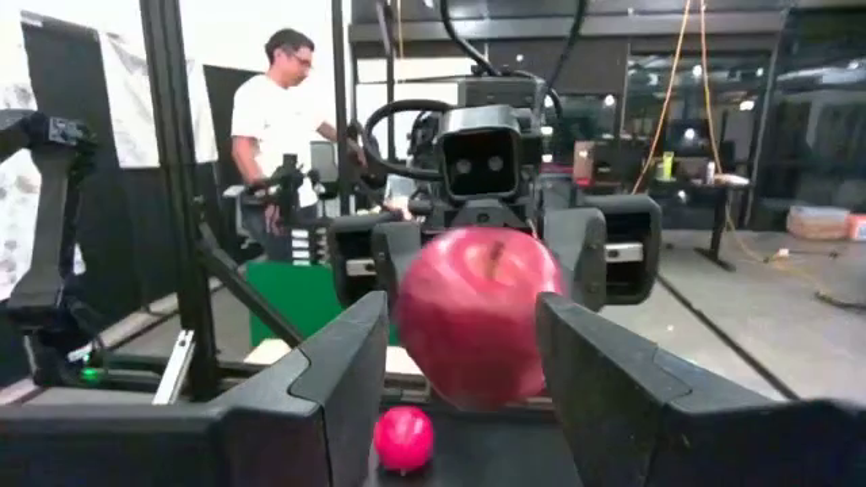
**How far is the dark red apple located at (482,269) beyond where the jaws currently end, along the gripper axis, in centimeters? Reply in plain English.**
The axial distance from the jaws to the dark red apple located at (482,269) is 4.4 cm.

